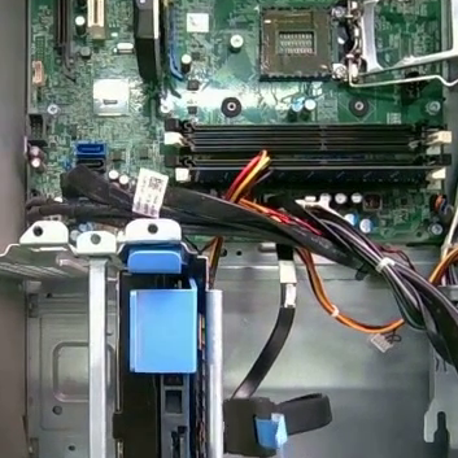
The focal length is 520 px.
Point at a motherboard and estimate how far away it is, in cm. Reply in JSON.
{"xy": [179, 82], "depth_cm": 30.2}
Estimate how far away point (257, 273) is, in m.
0.314
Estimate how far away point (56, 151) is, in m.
0.301
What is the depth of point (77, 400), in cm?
31.3
